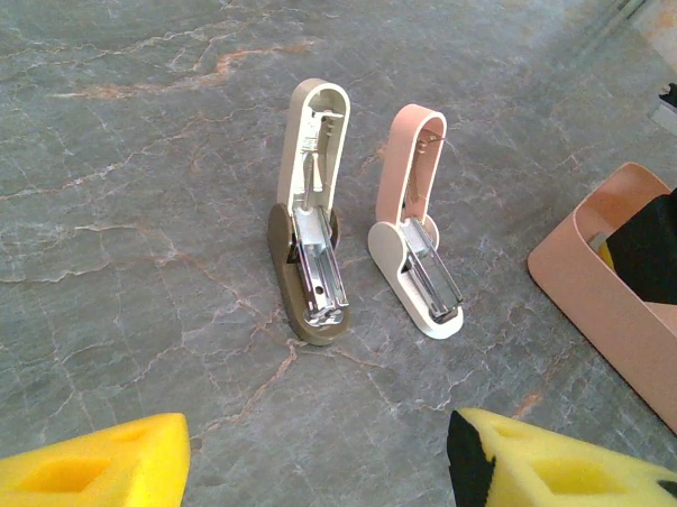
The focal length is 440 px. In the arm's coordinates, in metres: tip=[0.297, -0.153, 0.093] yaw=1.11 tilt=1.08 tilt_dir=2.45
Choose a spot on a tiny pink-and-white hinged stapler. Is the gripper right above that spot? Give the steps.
Tiny pink-and-white hinged stapler: pixel (403, 238)
Where the gripper would land: (231, 483)
Offset right in the image ≈ 0.068 m
Offset up in the image ≈ 0.108 m
Image right, in the arm's axes = (cos(yaw), sin(yaw)) = (cos(1.11), sin(1.11)) = (0.445, 0.896)
Image up, in the arm's axes = (-sin(yaw), cos(yaw)) = (-0.896, 0.445)
Move = offset right · image right + offset up · image up = 0.068 · (0.445, 0.896) + 0.108 · (-0.896, 0.445) = (-0.067, 0.109) m
New position = tip + move = (0.297, -0.153) + (-0.067, 0.109) = (0.230, -0.044) m
Distance to move = √((-0.067)² + 0.109²) = 0.128 m
Lined up (within 0.02 m)? 0.128 ≥ 0.02, so no
